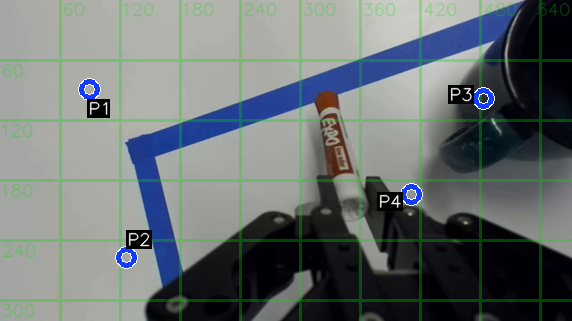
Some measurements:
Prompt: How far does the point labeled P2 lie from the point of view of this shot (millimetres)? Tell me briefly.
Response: The depth is 321mm.

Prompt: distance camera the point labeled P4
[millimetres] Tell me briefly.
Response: Its depth is about 271mm.

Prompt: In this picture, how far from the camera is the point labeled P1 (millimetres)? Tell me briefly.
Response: Maybe 346mm.

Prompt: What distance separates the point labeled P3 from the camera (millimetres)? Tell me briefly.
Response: 218mm from the camera.

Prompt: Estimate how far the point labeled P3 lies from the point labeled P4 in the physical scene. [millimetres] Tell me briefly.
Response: The distance is about 91mm.

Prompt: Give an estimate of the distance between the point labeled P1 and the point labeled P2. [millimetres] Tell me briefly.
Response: Just about 180mm.

